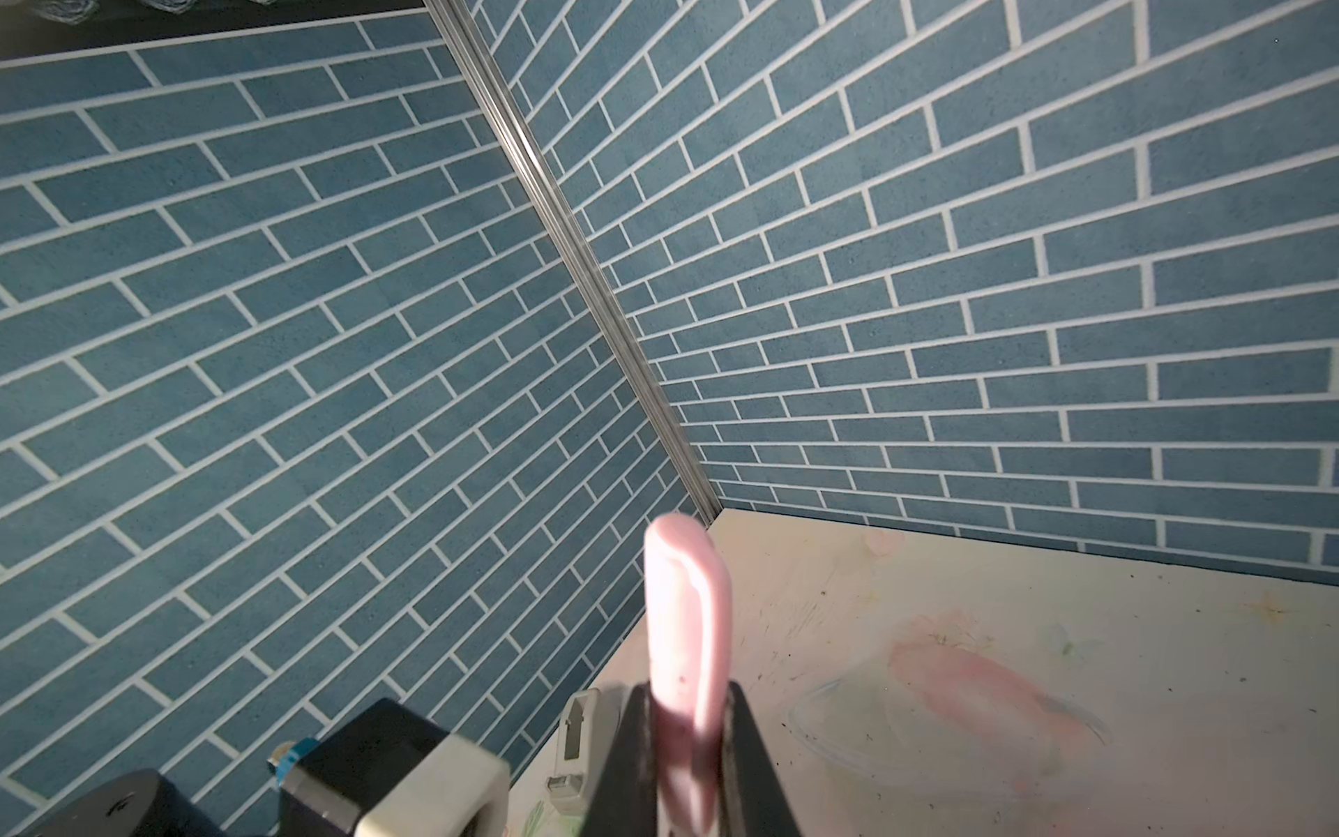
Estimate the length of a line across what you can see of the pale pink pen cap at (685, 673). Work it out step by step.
Physical size ≈ 1.4 cm
Opposite edges: (650, 674), (728, 673)
Size in the image = √((728 - 650)² + (674 - 673)²) = 78 px
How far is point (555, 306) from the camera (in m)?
0.732
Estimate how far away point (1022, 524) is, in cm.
55.4
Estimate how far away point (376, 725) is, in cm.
13.1
